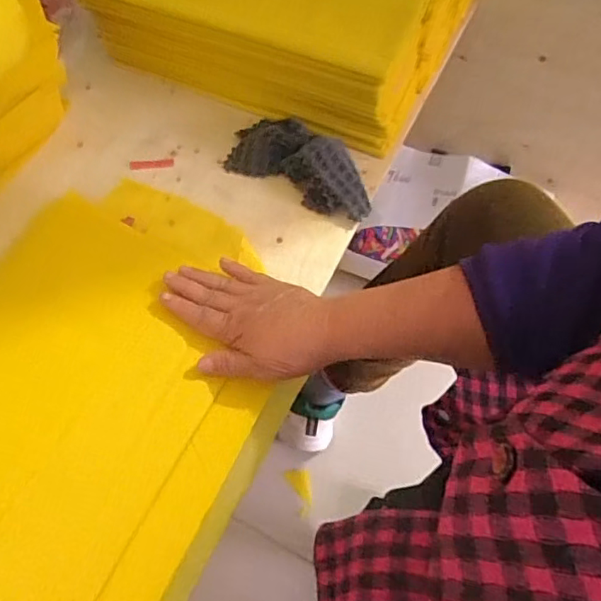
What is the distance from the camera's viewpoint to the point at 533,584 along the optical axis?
21.6cm

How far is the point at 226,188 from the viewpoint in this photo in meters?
0.558

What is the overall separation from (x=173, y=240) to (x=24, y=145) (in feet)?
0.638

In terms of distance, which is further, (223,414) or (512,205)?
(512,205)

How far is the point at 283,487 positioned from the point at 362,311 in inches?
18.92

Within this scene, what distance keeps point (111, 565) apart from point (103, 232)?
0.909ft

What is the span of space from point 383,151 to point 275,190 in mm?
136

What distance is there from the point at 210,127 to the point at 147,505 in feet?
1.365

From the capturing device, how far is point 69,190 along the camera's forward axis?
0.513 meters

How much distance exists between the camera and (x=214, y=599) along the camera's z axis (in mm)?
734

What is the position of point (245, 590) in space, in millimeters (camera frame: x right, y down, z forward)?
(-81, 367, 749)

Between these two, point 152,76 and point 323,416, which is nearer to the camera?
point 152,76

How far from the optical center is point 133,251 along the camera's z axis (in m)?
0.493

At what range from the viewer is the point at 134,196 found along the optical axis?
533 millimetres

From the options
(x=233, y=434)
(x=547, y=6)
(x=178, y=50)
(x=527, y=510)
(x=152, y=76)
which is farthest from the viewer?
(x=547, y=6)

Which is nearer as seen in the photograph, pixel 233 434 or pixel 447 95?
pixel 233 434

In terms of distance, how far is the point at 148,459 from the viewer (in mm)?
407

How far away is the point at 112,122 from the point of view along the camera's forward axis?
1.941 ft

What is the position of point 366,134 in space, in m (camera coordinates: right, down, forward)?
(0.068, -0.188, 0.591)

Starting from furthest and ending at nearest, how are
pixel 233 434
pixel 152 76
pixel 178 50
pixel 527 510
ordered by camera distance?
pixel 152 76, pixel 178 50, pixel 233 434, pixel 527 510

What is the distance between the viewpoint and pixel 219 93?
24.32 inches

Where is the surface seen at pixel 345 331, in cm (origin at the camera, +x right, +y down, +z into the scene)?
(2.9, 1.9, 41.4)

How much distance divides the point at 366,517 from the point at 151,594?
149mm
